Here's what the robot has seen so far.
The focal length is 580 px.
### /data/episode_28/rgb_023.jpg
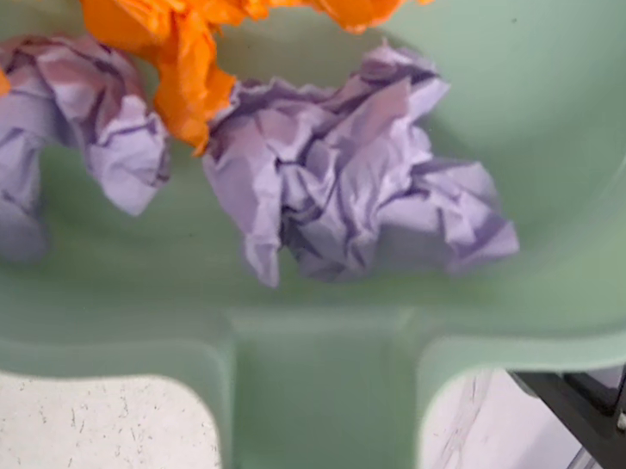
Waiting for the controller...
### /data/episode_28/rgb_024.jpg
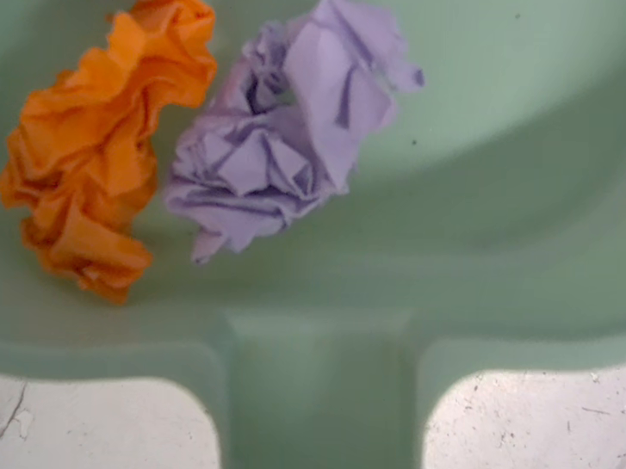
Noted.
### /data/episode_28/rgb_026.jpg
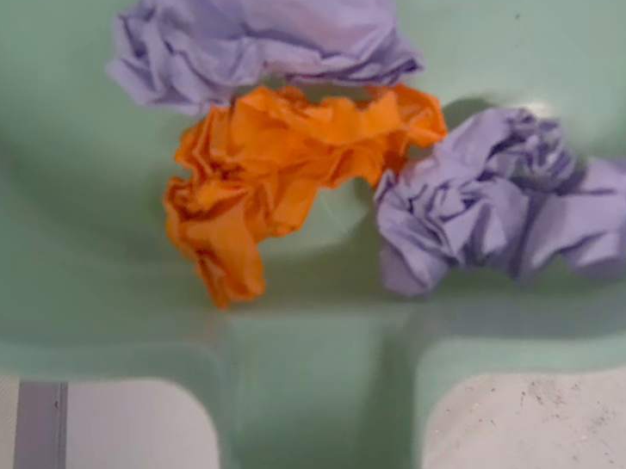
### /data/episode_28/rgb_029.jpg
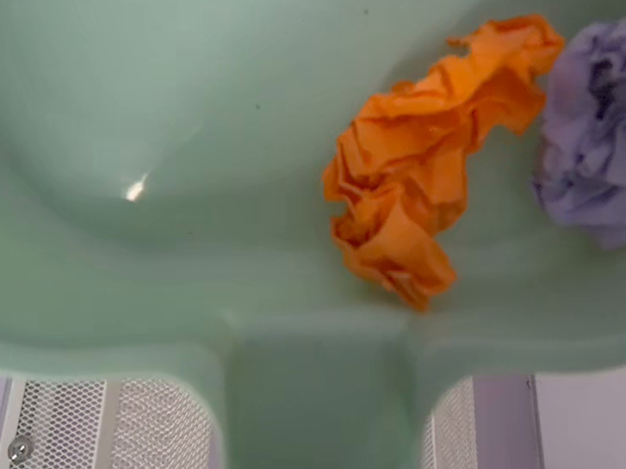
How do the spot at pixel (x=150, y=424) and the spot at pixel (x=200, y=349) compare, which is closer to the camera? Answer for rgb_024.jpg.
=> The nearer one is the spot at pixel (x=200, y=349).
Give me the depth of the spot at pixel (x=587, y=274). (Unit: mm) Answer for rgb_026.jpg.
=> Depth: 94 mm.
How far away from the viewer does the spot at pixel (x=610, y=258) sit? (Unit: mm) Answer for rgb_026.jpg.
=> It's roughly 92 mm from the lens.
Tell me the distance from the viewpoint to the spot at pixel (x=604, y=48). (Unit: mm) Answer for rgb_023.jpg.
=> About 94 mm.
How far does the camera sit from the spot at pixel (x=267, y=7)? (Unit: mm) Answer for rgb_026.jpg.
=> Approximately 92 mm.
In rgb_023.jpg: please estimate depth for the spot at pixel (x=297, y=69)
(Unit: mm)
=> It's 96 mm away.
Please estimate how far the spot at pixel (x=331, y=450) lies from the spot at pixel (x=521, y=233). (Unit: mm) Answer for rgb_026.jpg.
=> They're about 48 mm apart.
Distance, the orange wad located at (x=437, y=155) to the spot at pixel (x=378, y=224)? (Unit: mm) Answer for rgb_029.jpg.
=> Approximately 15 mm.
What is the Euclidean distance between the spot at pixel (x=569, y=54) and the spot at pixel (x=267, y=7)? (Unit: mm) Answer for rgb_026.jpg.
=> About 52 mm apart.
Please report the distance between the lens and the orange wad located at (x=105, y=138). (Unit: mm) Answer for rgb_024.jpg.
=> Somewhere near 88 mm.
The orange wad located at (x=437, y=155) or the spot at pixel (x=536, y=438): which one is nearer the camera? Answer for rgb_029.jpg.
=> The orange wad located at (x=437, y=155) is in front.
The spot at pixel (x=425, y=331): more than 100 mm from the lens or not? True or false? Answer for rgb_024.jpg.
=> false
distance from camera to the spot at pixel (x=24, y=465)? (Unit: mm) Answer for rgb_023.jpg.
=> I'd estimate 331 mm.
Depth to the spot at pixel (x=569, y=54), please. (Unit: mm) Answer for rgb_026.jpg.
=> The camera is 98 mm from the spot at pixel (x=569, y=54).
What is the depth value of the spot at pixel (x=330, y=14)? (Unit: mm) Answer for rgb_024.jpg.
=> 80 mm from the camera.
